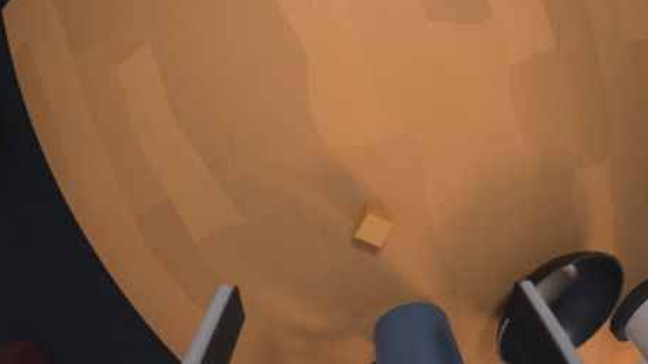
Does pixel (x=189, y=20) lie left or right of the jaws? Left
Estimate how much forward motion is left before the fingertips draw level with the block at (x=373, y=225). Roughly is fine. Around 10 cm
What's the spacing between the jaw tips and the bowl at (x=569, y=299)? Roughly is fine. Around 27 cm
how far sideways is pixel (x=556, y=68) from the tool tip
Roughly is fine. 14 cm right
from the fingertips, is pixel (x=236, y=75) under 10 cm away Nope
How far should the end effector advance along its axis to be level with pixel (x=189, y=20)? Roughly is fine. Around 12 cm
